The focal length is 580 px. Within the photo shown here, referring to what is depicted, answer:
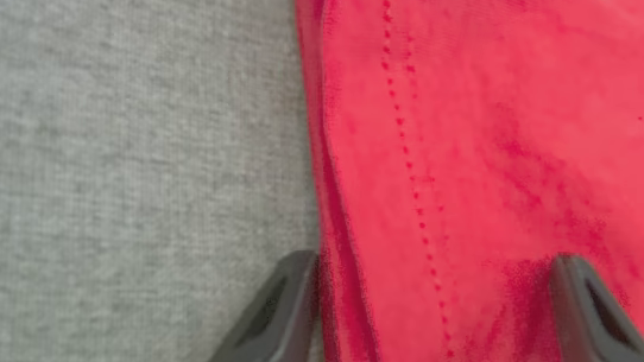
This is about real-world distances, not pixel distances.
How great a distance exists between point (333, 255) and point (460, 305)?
0.95 inches

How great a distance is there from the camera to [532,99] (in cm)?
12.2

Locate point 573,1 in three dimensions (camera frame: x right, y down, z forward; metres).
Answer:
(0.060, -0.043, 0.134)

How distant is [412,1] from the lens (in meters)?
0.119

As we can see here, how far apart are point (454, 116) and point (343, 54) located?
0.025 meters

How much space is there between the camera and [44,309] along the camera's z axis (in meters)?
0.082

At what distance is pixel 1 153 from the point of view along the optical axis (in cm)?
8.8

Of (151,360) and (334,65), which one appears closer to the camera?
(151,360)

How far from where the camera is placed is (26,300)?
8.2cm

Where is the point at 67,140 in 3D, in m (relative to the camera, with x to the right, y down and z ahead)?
(-0.036, -0.006, 0.092)

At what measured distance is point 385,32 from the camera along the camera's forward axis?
0.376 feet

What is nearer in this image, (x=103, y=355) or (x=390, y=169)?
(x=103, y=355)

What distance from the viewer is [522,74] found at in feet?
0.405

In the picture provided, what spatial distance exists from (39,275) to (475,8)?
0.096 m

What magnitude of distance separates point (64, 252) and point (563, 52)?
4.31 inches

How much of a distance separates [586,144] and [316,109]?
0.061 metres

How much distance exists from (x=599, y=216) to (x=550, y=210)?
12mm

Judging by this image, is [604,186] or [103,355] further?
[604,186]

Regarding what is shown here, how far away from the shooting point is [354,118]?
10.6 cm

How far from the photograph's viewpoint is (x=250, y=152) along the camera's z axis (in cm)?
10.1

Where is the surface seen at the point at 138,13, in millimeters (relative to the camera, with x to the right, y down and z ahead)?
(-29, -27, 104)
